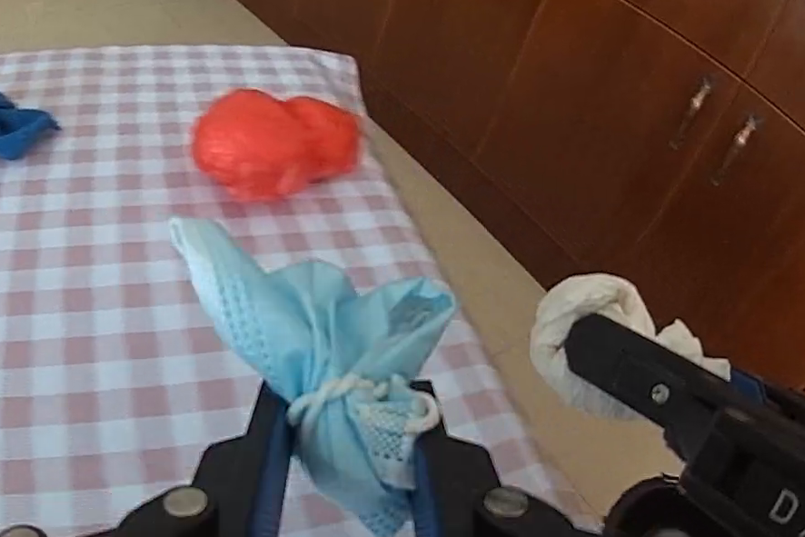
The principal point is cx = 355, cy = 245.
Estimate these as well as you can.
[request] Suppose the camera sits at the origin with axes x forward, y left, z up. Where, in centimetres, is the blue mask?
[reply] [11.0, 0.0, -1.9]
